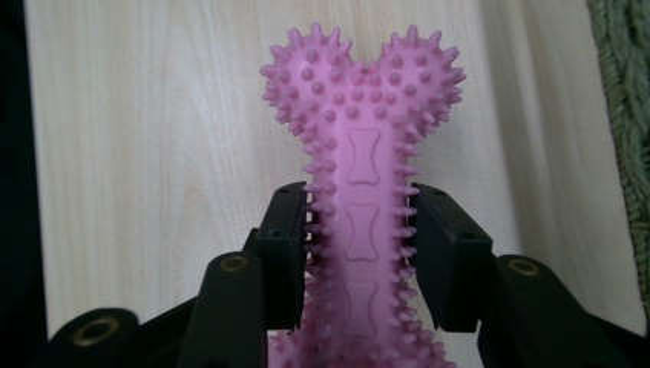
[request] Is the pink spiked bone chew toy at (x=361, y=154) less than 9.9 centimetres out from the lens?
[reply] yes
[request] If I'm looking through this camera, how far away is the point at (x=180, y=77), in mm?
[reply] 146 millimetres
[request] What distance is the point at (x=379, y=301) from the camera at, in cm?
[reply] 7.5 centimetres
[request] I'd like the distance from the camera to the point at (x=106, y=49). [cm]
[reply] 14.8 centimetres
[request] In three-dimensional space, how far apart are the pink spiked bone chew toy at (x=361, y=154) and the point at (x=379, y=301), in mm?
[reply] 34 millimetres
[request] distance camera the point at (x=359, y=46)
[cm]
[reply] 14.2 centimetres
